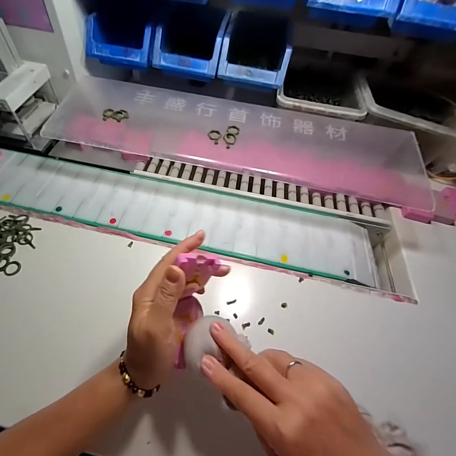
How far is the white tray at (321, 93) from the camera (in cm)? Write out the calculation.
Endpoints: (276, 91), (366, 106)
Real size ≈ 18.5 cm
Size in the image = √((366 - 276)² + (106 - 91)²) = 91 px
Focal length ≈ 270 px
Depth = focal length × real size / size in the image = 270 × 18.5 / 91 = 54.9 cm
